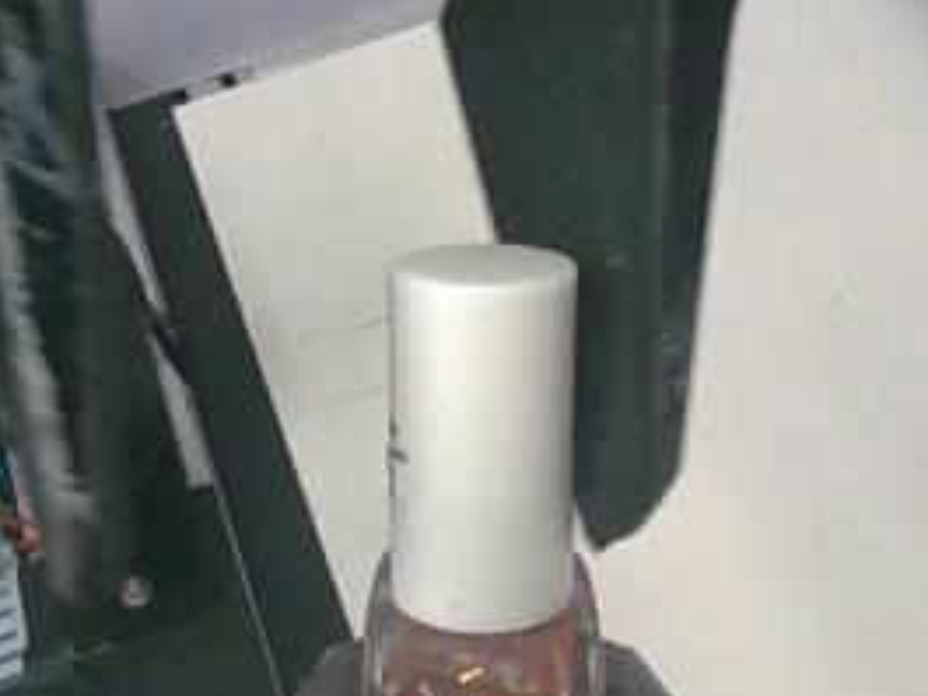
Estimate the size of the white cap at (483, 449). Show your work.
True size ≈ 3.0 cm
Edge pixels: (483, 246), (483, 631)
Size in pixels = 631 - 246 = 385 px
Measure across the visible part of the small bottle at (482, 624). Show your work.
True size ≈ 1.9 cm
Edge pixels: (369, 624), (593, 624)
Size in pixels = 593 - 369 = 224 px
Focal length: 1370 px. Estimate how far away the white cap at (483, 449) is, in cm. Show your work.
Depth = focal length * true size / size in pixels = 1370 * 3.0 / 385 = 10.7 cm
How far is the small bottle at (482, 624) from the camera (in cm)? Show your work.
Depth = focal length * true size / size in pixels = 1370 * 1.9 / 224 = 11.6 cm
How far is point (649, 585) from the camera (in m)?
0.586
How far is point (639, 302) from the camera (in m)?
0.112
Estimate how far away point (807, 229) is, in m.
0.683
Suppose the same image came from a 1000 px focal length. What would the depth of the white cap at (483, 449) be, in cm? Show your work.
Depth = focal length * true size / size in pixels = 1000 * 3.0 / 385 = 7.8 cm
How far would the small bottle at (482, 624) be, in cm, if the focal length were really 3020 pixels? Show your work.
Depth = focal length * true size / size in pixels = 3020 * 1.9 / 224 = 25.6 cm
